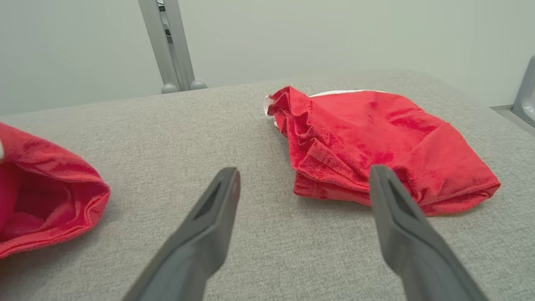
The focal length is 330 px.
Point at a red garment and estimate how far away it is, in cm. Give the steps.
Pixel: (355, 129)
Edges: (285, 135), (486, 165)
Apparent span = sqrt((486 - 285)^2 + (165 - 135)^2) = 203 px
True span: about 15.5 cm
Depth = focal length * true span / apparent span = 330 * 15.5 / 203 = 25.2 cm
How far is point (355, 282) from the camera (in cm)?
20.2
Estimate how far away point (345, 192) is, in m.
0.231
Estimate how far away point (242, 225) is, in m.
0.238
